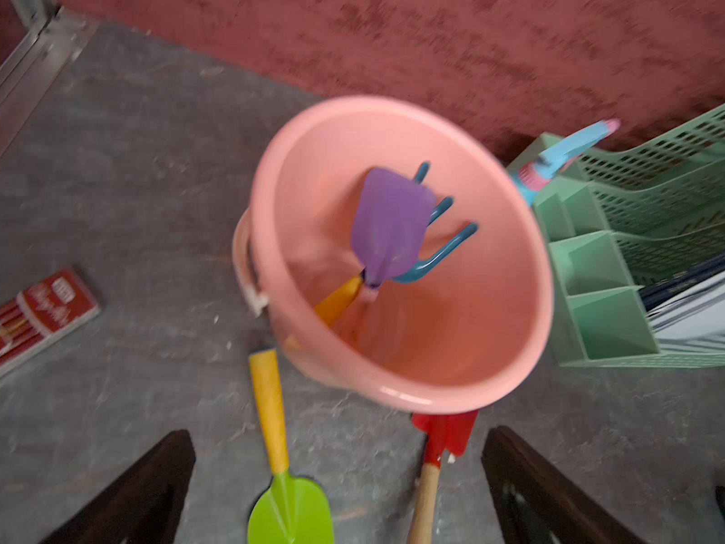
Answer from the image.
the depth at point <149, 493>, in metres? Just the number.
0.071
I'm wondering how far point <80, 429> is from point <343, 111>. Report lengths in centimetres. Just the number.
31.9
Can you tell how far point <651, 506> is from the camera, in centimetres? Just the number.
42.3
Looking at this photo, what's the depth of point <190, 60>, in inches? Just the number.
16.4
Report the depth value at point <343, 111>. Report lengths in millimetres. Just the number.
227
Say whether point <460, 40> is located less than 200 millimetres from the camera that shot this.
no
